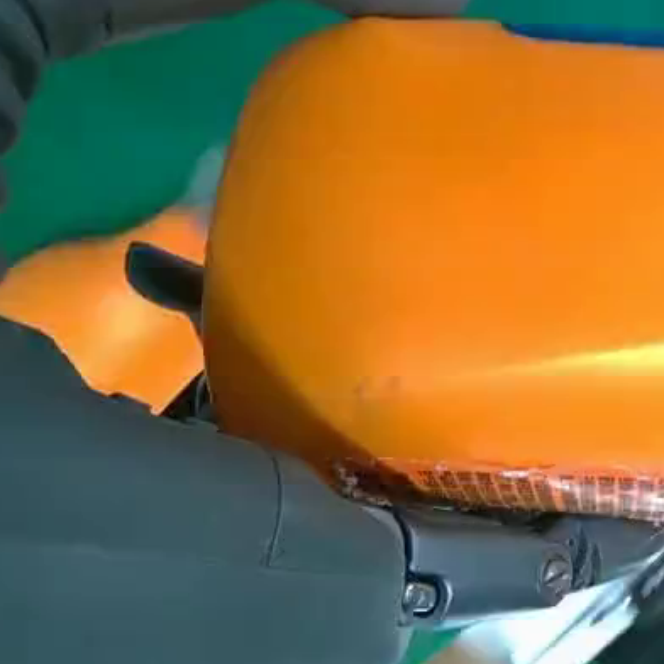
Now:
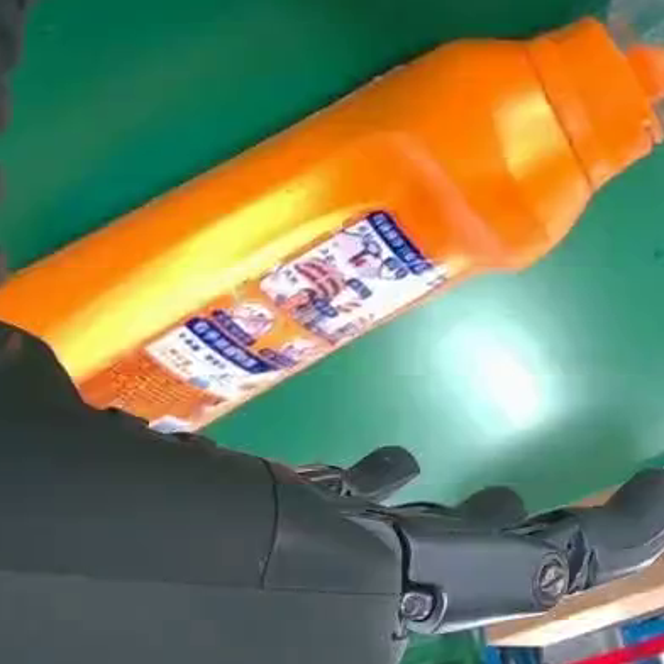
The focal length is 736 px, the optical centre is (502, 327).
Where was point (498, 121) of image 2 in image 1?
[79, 312]
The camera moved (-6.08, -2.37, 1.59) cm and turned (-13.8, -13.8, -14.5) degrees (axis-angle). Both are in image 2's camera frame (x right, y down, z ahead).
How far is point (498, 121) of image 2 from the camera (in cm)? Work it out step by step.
Same point in image 1: (79, 312)
Lens distortion: small
Without the rotation = (79, 312) rotated by (13.8, 13.8, 14.5) degrees = (312, 62)
Parallax in x = 312 - 498 = -186 px
Pixels from centre = 312 - 502 = -190 px
Depth = (focal length * move right - pixels from centre * move ahead) / parallax = (736 * (-6.08) - (-190) * 1.59) / (-186) = (-4474.88 - (-302.1)) / (-186) = -4172.78 / (-186) = 22.4 cm
